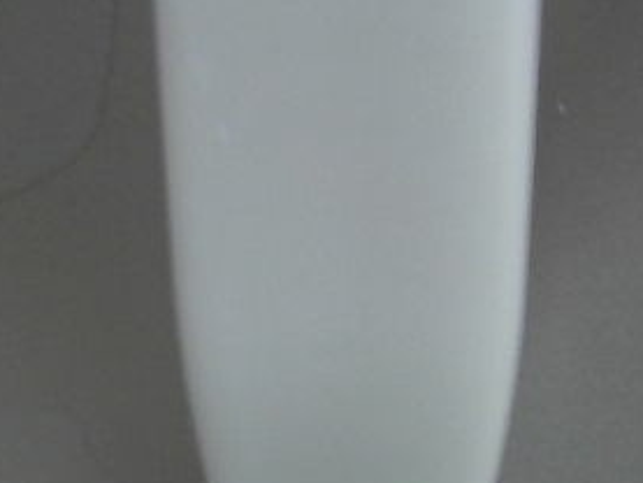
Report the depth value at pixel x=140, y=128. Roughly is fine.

The depth is 8 in.

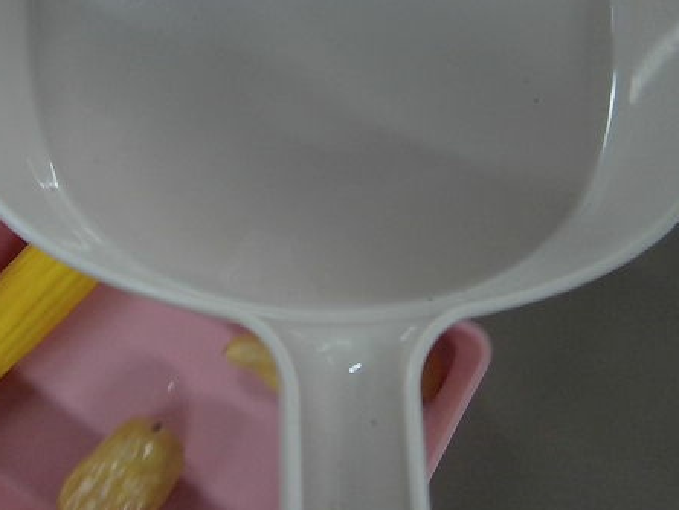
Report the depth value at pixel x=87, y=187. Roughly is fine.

The depth is 9 in.

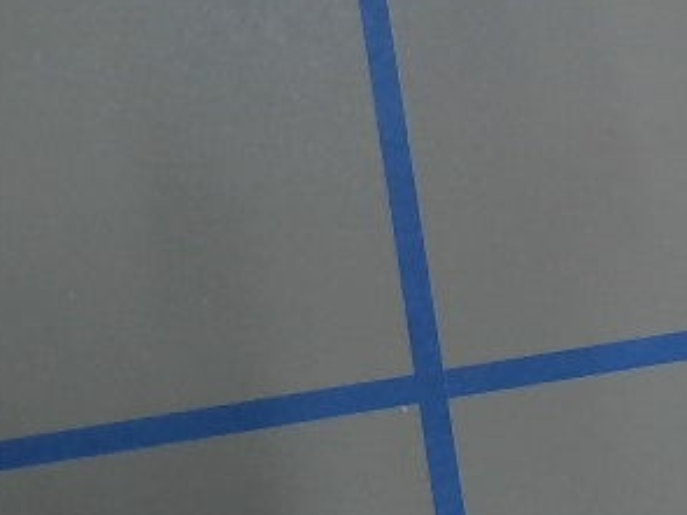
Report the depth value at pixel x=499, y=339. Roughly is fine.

The depth is 14 in.

